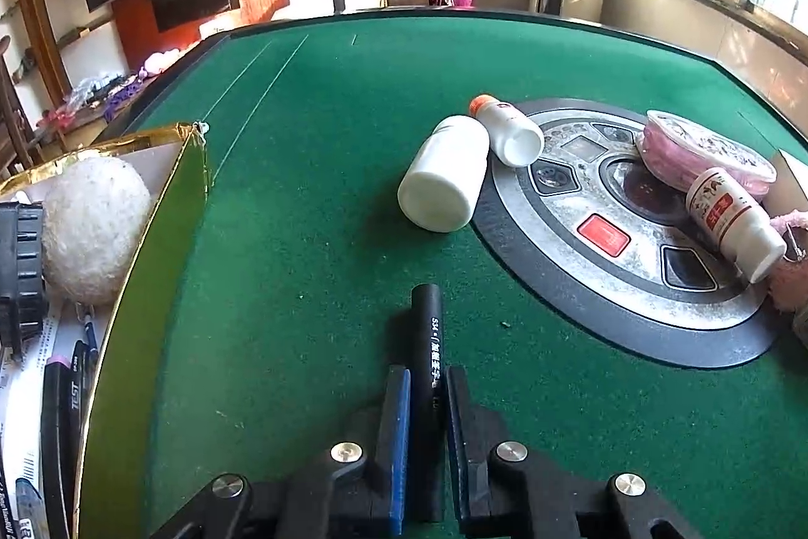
Do you know how wide the plain white bottle at <440, 185> is?
1. 31 mm 2. 58 mm 3. 198 mm 4. 107 mm
1

Does the plain white bottle at <440, 185> or the black marker at <423, 499> sit farther from the camera?
1. the plain white bottle 2. the black marker
1

If I drew a straight line from the pale ball at <96, 208> to the black marker at <423, 499>, how long would it be?
1. 229 mm 2. 115 mm 3. 163 mm 4. 323 mm
3

